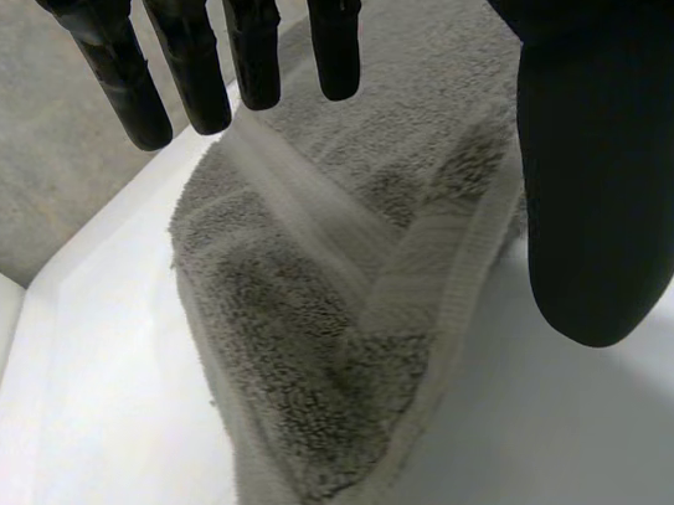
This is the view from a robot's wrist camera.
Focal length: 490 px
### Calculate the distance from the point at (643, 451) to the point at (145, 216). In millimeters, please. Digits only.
440

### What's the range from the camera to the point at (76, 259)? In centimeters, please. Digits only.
51.8

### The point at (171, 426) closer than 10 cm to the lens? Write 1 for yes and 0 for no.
0

